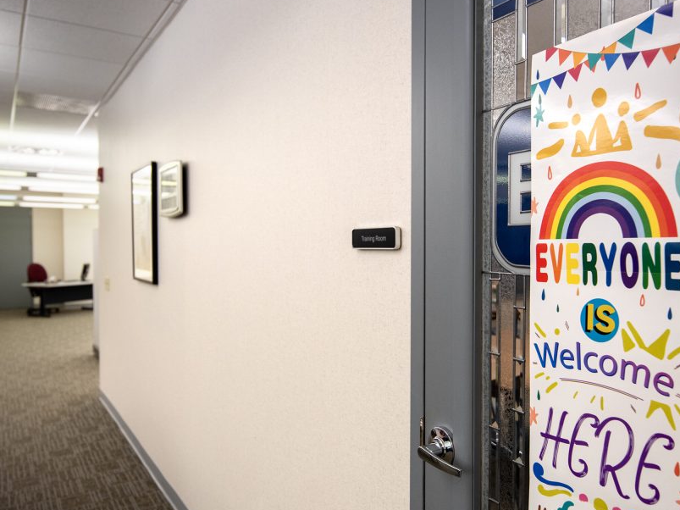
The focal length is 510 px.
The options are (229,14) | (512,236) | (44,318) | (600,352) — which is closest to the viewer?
(600,352)

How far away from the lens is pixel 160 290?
106 inches

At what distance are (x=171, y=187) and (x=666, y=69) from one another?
2111 mm

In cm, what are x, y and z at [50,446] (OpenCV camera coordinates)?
(-182, 121, 323)

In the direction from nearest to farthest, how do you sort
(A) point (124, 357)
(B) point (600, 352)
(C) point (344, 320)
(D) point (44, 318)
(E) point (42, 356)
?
1. (B) point (600, 352)
2. (C) point (344, 320)
3. (A) point (124, 357)
4. (E) point (42, 356)
5. (D) point (44, 318)

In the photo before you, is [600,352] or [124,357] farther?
[124,357]

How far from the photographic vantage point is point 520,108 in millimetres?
846

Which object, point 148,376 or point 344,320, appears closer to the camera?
point 344,320

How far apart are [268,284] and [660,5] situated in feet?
4.05

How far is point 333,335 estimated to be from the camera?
130 centimetres

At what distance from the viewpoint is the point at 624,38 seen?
68cm

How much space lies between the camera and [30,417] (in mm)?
3810

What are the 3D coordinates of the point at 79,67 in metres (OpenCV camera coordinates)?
(-1.56, -1.12, 3.11)

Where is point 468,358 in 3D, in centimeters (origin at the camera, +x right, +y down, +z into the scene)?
(23, 19, 92)

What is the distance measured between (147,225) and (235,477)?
4.88ft

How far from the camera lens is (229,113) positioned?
186cm

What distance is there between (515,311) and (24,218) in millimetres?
12288

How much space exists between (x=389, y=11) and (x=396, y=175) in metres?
0.36

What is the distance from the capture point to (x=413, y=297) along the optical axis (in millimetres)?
1031

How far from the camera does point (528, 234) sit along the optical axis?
32.5 inches

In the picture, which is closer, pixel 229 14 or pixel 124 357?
pixel 229 14

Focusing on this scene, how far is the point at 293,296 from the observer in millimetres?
1481

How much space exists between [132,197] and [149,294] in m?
0.65
